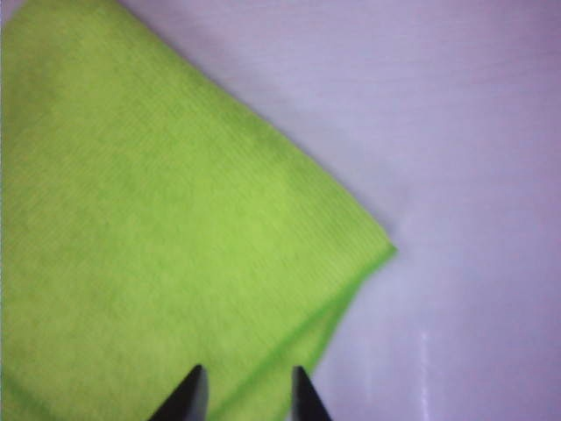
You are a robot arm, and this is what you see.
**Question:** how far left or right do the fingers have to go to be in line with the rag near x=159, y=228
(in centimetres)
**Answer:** left: 4.1

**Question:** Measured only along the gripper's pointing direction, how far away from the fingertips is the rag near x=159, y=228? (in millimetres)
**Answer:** 66

